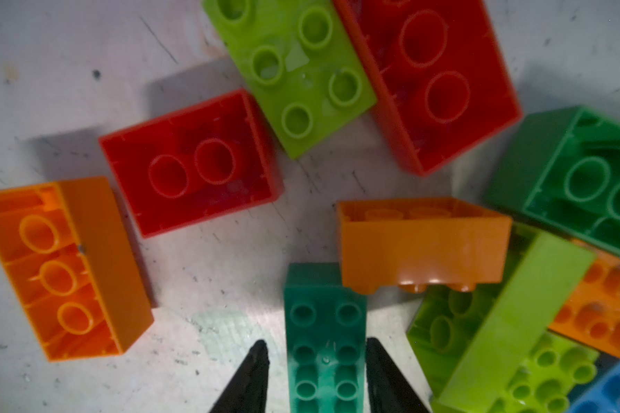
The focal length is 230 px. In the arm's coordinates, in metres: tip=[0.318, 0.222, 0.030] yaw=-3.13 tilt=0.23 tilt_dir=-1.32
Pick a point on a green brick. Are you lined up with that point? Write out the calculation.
Green brick: pixel (324, 317)
Going straight down, the gripper lands at: (312, 348)
Offset right in the picture ≈ 0.005 m
Offset up in the picture ≈ 0.015 m
Picture right, in the arm's axes = (cos(yaw), sin(yaw)) = (cos(-3.13), sin(-3.13)) = (-1.000, -0.012)
Picture up, in the arm's axes = (-sin(yaw), cos(yaw)) = (0.012, -1.000)
Move = offset right * picture right + offset up * picture up = 0.005 * (-1.000, -0.012) + 0.015 * (0.012, -1.000) = (-0.005, -0.015) m
Goal = tip + move = (0.318, 0.222) + (-0.005, -0.015) = (0.313, 0.207) m
Length of the move = sqrt((-0.005)^2 + (-0.015)^2) = 0.016 m
Lined up (within 0.02 m)? 0.016 < 0.02, so yes
